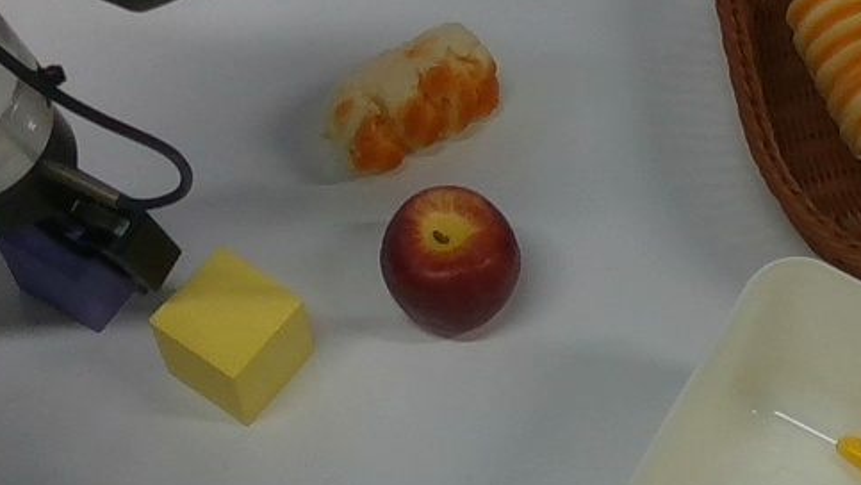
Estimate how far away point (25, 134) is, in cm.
71.2
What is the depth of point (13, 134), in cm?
70.1
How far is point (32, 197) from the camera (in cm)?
76.0
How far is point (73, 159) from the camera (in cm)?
78.4
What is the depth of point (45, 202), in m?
0.771
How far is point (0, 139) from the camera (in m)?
0.695
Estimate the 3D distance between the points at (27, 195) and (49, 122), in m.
0.046
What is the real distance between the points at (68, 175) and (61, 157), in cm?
1.5
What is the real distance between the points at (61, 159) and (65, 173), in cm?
1.0
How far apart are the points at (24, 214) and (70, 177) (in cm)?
3.0
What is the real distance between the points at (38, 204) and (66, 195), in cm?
2.0
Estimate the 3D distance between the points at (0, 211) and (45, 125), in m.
0.057
